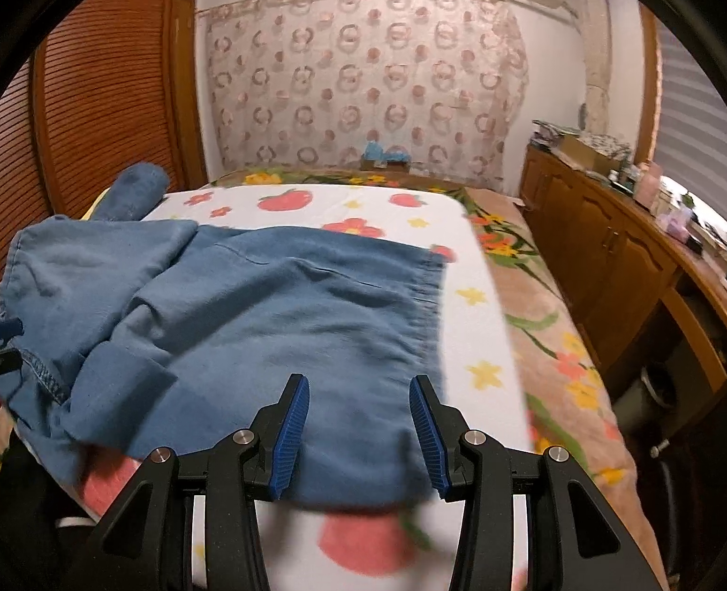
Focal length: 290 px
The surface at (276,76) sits 1.6 m from the camera.
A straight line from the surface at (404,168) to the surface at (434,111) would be 0.5 m long.
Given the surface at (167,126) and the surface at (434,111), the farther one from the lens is the surface at (434,111).
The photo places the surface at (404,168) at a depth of 1.9 m.
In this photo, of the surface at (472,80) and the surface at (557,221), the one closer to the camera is the surface at (557,221).
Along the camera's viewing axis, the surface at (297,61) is 1.5 m out.
